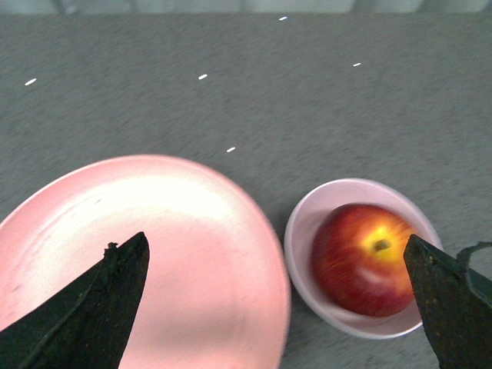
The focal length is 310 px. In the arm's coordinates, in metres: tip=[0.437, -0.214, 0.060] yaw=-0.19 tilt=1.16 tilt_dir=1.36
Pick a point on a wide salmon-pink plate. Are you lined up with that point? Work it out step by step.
Wide salmon-pink plate: pixel (214, 311)
Where the gripper would land, going straight down: (242, 338)
Error right in the picture: about -0.022 m
Error up in the picture: about 0.017 m
Picture right, in the arm's axes = (cos(yaw), sin(yaw)) = (cos(-0.19), sin(-0.19)) = (0.982, -0.189)
Picture up, in the arm's axes = (-sin(yaw), cos(yaw)) = (0.189, 0.982)
Move = error right * picture right + error up * picture up = -0.022 * (0.982, -0.189) + 0.017 * (0.189, 0.982) = (-0.018, 0.021) m
Target = tip + move = (0.437, -0.214) + (-0.018, 0.021) = (0.419, -0.193) m
Distance to move = sqrt((-0.018)^2 + 0.021^2) = 0.028 m
Lined up (within 0.02 m)? 0.028 >= 0.02, so no
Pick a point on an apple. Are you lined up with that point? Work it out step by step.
Apple: pixel (357, 264)
Where the gripper would land, going straight down: (242, 338)
Error right in the picture: about 0.069 m
Error up in the picture: about 0.033 m
Picture right, in the arm's axes = (cos(yaw), sin(yaw)) = (cos(-0.19), sin(-0.19)) = (0.982, -0.189)
Picture up, in the arm's axes = (-sin(yaw), cos(yaw)) = (0.189, 0.982)
Move = error right * picture right + error up * picture up = 0.069 * (0.982, -0.189) + 0.033 * (0.189, 0.982) = (0.074, 0.019) m
Target = tip + move = (0.437, -0.214) + (0.074, 0.019) = (0.511, -0.195) m
Distance to move = sqrt(0.074^2 + 0.019^2) = 0.076 m
Lined up (within 0.02 m)? 0.076 >= 0.02, so no
